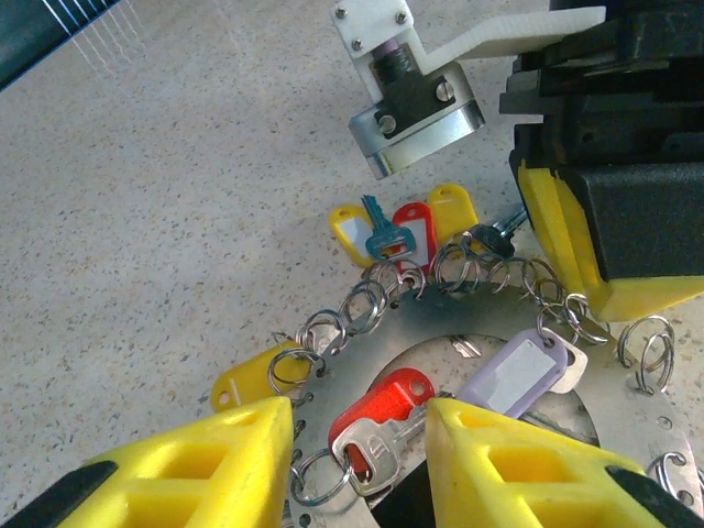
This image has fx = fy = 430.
Question: Pixel (22, 362) and the red-tagged key at (383, 397): distance? Round it. Answer in a sentence.
Answer: As the crow flies, pixel (22, 362) to the red-tagged key at (383, 397) is 20 cm.

Question: Okay, the red-tagged key at (383, 397) versus pixel (166, 323): which one's closer to the camera? Answer in a sentence.
Answer: Between the red-tagged key at (383, 397) and pixel (166, 323), the lens is nearest to the red-tagged key at (383, 397).

Question: At what distance from the camera does pixel (22, 362) appear? Round it. Answer in a sentence.
Answer: Relative to the camera, pixel (22, 362) sits at a depth of 23 cm.

